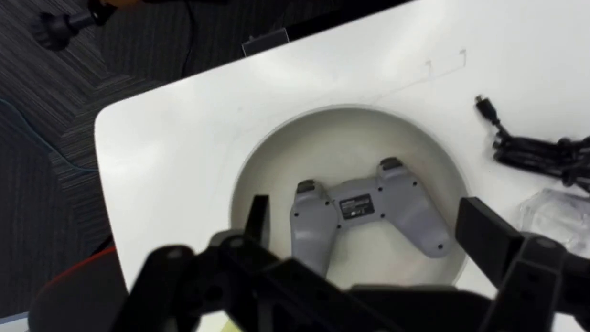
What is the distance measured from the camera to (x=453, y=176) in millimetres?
315

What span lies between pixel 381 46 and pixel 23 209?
57.16 inches

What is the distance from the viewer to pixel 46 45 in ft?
1.065

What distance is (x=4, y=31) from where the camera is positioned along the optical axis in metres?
1.163

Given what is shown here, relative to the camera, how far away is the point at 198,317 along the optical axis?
114 millimetres

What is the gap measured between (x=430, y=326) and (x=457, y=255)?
0.274 meters

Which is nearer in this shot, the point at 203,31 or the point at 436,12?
the point at 436,12

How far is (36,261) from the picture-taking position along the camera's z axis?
132.0cm

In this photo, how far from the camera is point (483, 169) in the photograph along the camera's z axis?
349 mm

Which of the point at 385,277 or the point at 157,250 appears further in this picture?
the point at 385,277

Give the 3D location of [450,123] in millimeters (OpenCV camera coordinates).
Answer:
(153, -42, 344)

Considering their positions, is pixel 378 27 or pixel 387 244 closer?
pixel 378 27

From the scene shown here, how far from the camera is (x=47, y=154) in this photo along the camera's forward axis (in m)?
1.236

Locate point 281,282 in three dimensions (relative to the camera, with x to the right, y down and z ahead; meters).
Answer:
(-0.003, 0.029, 0.089)

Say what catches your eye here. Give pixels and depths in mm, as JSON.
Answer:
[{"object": "gaming console", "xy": [362, 209], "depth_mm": 329}]

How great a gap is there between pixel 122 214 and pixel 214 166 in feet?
0.398

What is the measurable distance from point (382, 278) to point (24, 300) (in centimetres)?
155.8

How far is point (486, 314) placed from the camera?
7.6cm
